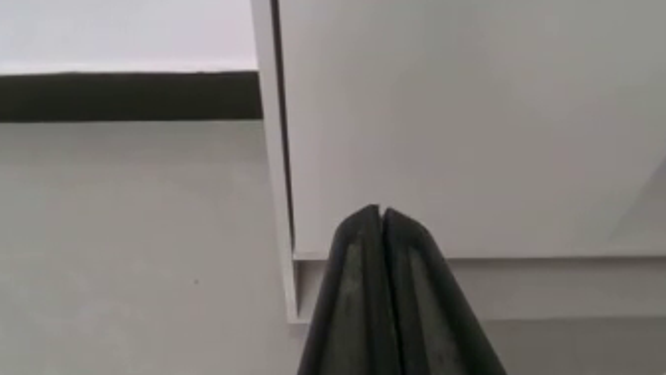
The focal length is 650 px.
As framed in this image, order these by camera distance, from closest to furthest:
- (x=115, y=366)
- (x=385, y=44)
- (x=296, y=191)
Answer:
(x=385, y=44) < (x=296, y=191) < (x=115, y=366)

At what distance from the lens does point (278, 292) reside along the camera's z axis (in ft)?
2.17

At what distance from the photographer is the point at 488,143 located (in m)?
0.42

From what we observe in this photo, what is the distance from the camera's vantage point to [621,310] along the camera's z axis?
651 mm

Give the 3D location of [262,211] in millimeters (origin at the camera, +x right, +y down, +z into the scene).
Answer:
(-78, 27, 715)

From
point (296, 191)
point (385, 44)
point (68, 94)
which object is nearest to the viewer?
point (385, 44)

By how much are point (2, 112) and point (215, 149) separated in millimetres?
248

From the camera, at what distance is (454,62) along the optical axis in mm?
360

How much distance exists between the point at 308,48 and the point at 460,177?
156 mm

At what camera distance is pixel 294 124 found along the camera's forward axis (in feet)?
1.29

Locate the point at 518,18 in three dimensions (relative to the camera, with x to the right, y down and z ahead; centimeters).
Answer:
(9.3, -8.4, 33.9)

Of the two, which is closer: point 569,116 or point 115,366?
point 569,116

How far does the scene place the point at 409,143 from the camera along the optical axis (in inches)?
16.31

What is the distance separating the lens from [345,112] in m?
0.39

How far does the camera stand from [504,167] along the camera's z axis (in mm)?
438

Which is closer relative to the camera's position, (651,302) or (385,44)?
(385,44)

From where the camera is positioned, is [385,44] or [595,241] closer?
[385,44]

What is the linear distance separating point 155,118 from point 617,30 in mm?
557

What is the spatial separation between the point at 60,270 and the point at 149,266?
92 mm

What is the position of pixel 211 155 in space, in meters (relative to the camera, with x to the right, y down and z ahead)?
(-0.141, -0.035, 0.756)

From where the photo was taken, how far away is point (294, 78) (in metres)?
0.36

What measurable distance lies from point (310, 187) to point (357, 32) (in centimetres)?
13.5

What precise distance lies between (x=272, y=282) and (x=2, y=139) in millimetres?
367
